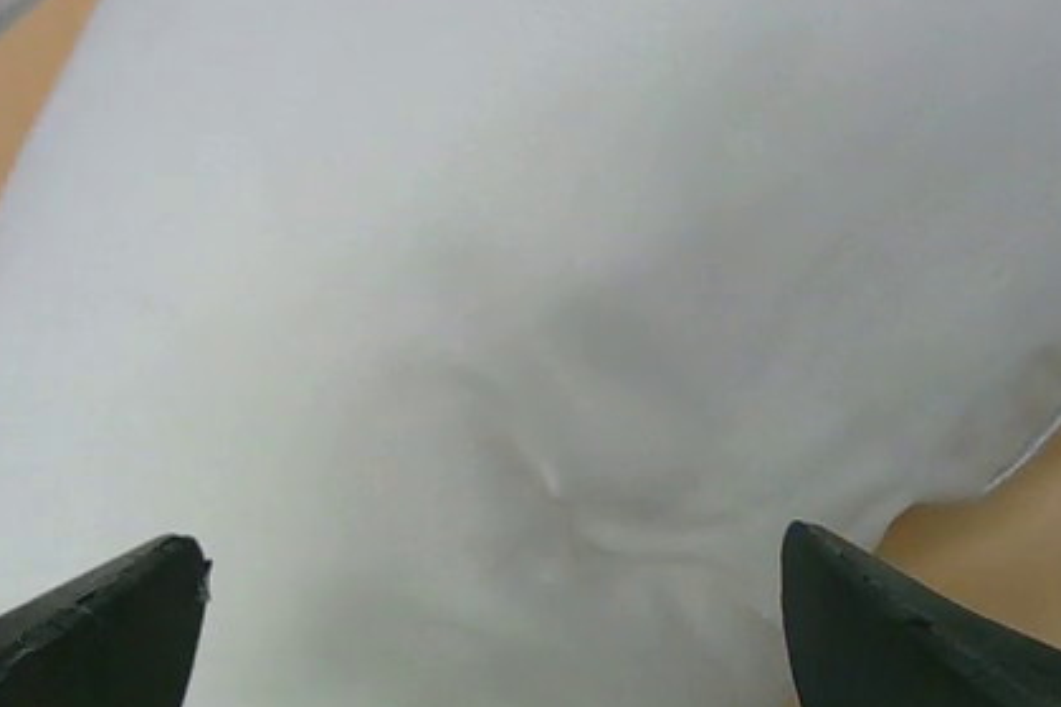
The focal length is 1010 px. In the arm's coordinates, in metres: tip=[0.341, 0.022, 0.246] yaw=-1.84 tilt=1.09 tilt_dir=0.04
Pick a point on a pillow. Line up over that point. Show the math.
Pillow: at (527, 206)
Where the gripper would land: (669, 551)
Offset right in the picture ≈ -0.007 m
Offset up in the picture ≈ 0.062 m
Picture right, in the arm's axes = (cos(yaw), sin(yaw)) = (cos(-1.84), sin(-1.84)) = (-0.266, -0.964)
Picture up, in the arm's axes = (-sin(yaw), cos(yaw)) = (0.964, -0.266)
Move = offset right * picture right + offset up * picture up = -0.007 * (-0.266, -0.964) + 0.062 * (0.964, -0.266) = (0.062, -0.010) m
Goal = tip + move = (0.341, 0.022) + (0.062, -0.010) = (0.403, 0.012) m
Length of the move = sqrt(0.062^2 + (-0.010)^2) = 0.063 m
Lined up to begin with (within 0.02 m)? 0.063 >= 0.02, so no
